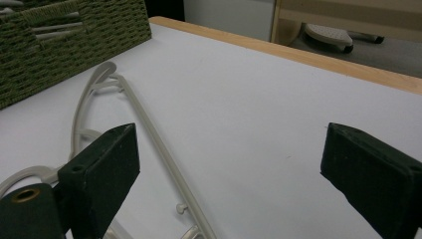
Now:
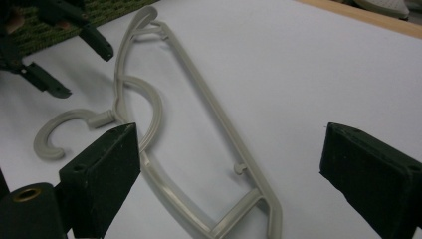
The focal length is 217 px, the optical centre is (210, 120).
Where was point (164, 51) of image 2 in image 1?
[122, 101]
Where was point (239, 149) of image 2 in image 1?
[183, 190]
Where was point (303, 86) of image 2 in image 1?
[242, 124]
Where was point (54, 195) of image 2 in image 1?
on the gripper
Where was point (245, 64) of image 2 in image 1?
[193, 108]
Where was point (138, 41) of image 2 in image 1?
[98, 94]
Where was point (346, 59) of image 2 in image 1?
[280, 96]
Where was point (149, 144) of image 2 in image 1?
hidden
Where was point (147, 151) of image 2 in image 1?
hidden
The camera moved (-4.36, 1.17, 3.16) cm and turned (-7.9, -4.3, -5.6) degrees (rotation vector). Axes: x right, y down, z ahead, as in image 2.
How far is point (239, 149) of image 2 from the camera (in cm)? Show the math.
In image 1: (183, 190)
Lens distortion: small
Without the rotation = (183, 190) rotated by (7.9, 4.3, 5.6) degrees = (195, 156)
Disparity in x = 195 − 239 = -44 px
Pixels from centre = 195 − 210 = -15 px
Depth = (focal length × move right − pixels from centre × move ahead) ÷ disparity = (217 × (-4.36) − (-15) × 3.16) ÷ (-44) = (-946.12 − (-47.4)) ÷ (-44) = -898.72 ÷ (-44) = 20.4 cm
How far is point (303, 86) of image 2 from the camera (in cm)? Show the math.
In image 1: (242, 124)
Lens distortion: small
Without the rotation = (242, 124) rotated by (7.9, 4.3, 5.6) degrees = (260, 98)
Disparity in x = 260 − 303 = -43 px
Pixels from centre = 260 − 210 = 50 px
Depth = (focal length × move right − pixels from centre × move ahead) ÷ disparity = (217 × (-4.36) − 50 × 3.16) ÷ (-43) = (-946.12 − 158) ÷ (-43) = -1104.12 ÷ (-43) = 25.7 cm
